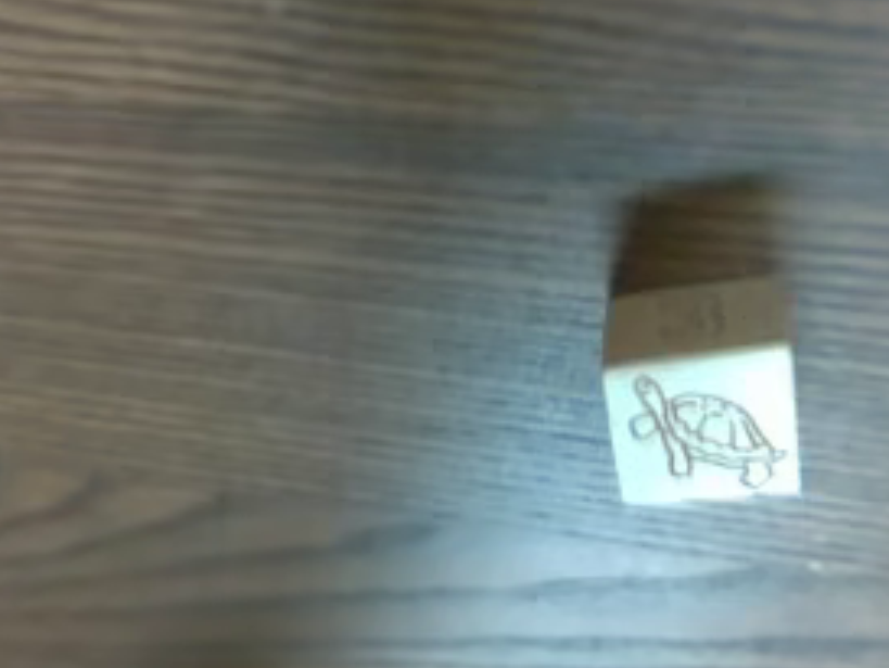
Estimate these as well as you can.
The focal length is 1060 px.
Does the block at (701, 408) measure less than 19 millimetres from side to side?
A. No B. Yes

A

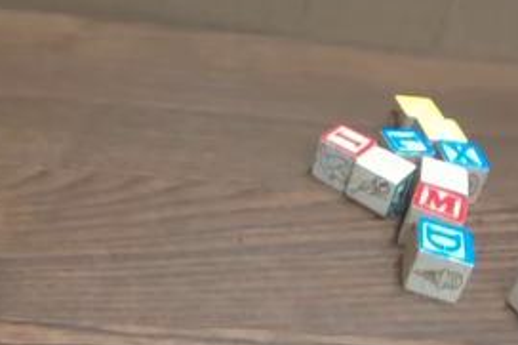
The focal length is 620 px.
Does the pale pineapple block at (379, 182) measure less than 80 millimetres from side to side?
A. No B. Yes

B

